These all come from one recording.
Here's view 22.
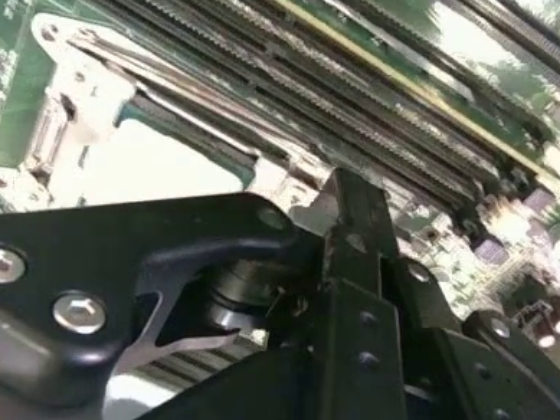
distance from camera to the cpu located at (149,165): 173 mm.
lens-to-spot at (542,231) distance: 177 mm.
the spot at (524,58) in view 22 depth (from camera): 146 mm.
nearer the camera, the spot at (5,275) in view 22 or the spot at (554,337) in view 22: The spot at (5,275) in view 22.
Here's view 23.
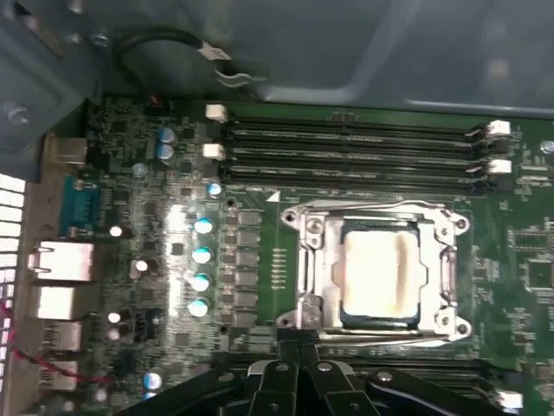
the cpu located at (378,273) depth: 178 mm.
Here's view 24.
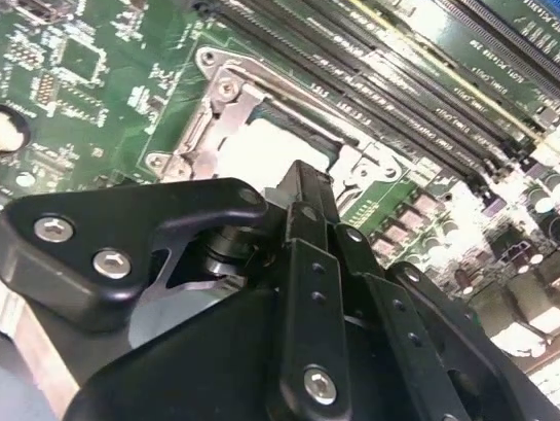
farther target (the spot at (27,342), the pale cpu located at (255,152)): The pale cpu located at (255,152).
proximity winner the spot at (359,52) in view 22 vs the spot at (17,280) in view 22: The spot at (17,280) in view 22.
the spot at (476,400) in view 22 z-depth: 81 mm.
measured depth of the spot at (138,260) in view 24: 74 mm.
